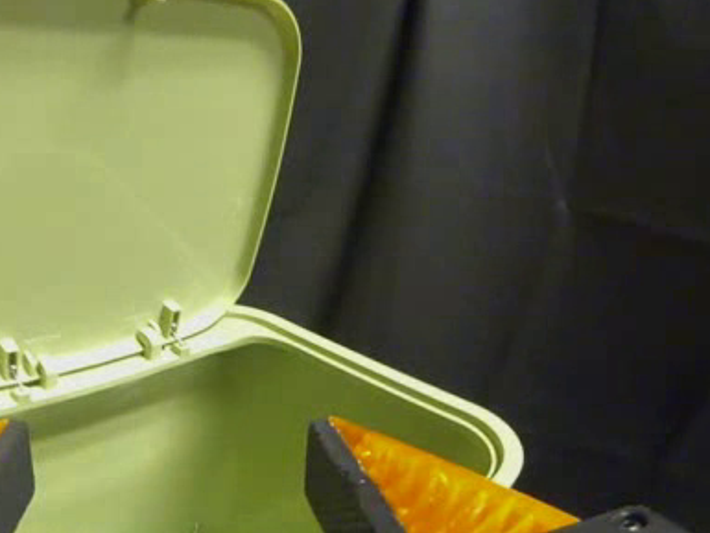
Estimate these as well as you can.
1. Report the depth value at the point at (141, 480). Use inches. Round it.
14
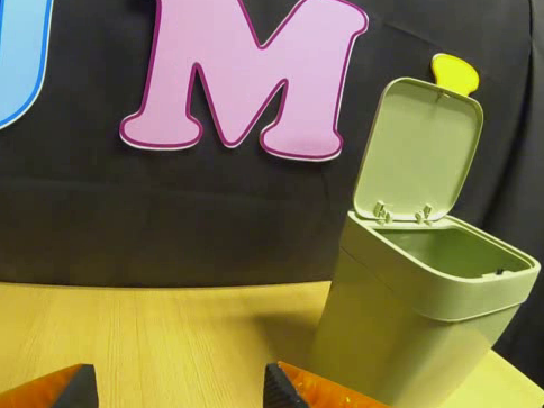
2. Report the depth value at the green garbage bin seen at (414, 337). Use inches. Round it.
12
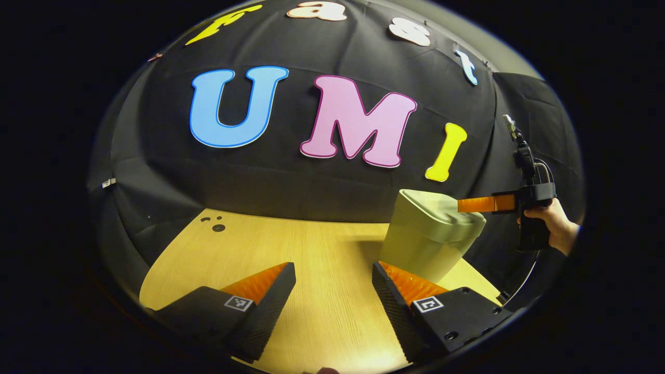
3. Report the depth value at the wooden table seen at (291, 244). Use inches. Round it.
20
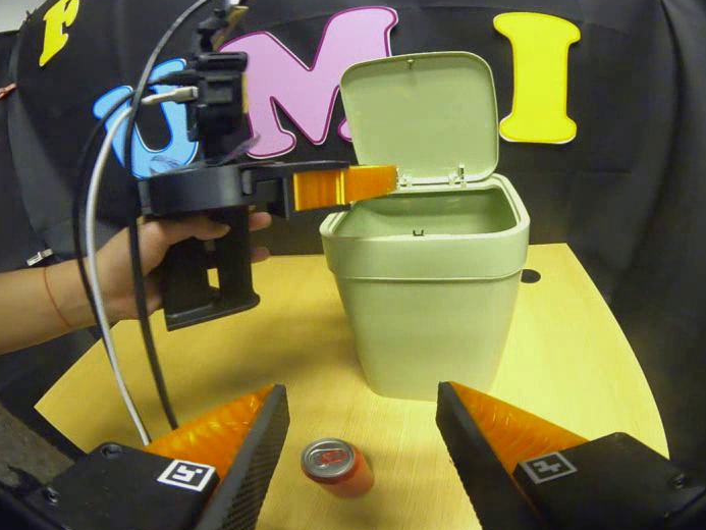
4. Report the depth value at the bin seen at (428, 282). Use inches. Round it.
11
